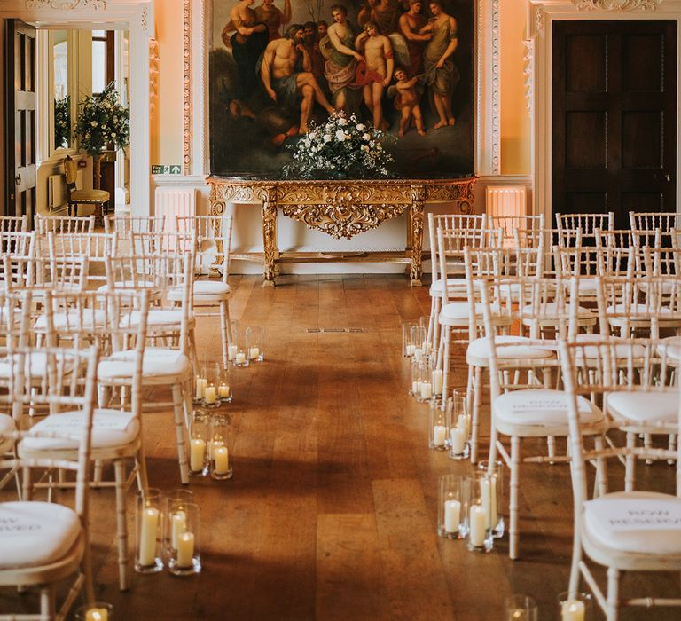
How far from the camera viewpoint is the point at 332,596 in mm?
3730

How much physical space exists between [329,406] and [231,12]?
717cm

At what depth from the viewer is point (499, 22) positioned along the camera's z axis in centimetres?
1259

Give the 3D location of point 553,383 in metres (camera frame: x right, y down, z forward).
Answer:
(1.43, 0.49, 7.35)

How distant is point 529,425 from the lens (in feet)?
13.1

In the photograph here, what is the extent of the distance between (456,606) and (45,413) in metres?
3.11

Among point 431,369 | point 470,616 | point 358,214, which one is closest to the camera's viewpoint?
point 470,616

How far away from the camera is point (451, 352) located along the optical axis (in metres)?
8.02

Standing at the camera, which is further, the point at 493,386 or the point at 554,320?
the point at 554,320

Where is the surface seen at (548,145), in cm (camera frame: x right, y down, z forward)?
(239, -190, 1260)

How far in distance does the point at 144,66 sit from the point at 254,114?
54.6 inches

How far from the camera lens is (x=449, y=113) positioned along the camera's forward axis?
1254cm

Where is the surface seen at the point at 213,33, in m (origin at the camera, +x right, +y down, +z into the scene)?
(-1.43, -3.12, 12.36)

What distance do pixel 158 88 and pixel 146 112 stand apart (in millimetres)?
321

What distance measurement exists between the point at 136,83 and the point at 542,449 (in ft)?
27.8

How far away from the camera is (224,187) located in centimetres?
1200

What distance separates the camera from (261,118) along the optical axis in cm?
1244

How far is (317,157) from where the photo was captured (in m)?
12.0

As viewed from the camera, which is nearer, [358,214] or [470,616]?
[470,616]

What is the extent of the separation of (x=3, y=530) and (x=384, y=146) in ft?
32.9

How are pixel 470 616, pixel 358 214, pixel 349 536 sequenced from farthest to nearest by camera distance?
1. pixel 358 214
2. pixel 349 536
3. pixel 470 616

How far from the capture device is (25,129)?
41.0ft
